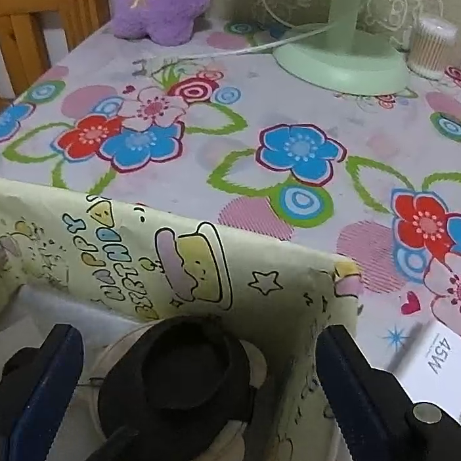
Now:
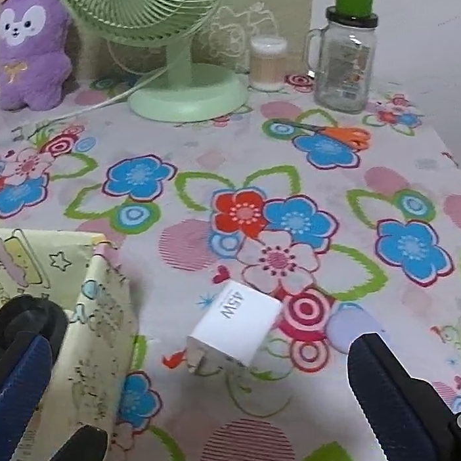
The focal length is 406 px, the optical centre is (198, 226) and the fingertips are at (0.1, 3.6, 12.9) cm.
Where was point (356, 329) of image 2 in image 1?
out of view
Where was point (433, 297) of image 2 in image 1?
out of view
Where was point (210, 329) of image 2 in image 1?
[418, 385]
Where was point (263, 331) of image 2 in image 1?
out of view
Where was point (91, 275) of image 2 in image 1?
[341, 320]
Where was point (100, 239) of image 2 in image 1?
[348, 268]
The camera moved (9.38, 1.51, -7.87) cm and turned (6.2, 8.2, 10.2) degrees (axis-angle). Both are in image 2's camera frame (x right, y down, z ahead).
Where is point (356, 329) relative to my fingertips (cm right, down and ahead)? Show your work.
Match in image 1: out of view, so can't triangulate
Estimated depth ≈ 27.8 cm
Right of the camera ≈ 11.7 cm
Down from the camera ≈ 7.6 cm
Offset = (right, down, depth) - fingertips = (11.7, 7.6, 27.8) - (0.1, 3.6, 12.9) = (11.6, 4.0, 14.9) cm
Between the fingers? no
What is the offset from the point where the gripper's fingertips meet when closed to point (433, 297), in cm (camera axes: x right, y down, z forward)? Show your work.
Match in image 1: out of view, so can't triangulate
Estimated depth ≈ 29.4 cm
Right of the camera ≈ 19.6 cm
Down from the camera ≈ 5.9 cm
Offset = (right, down, depth) - fingertips = (19.6, 5.9, 29.4) - (0.1, 3.6, 12.9) = (19.5, 2.3, 16.5) cm
Between the fingers? no
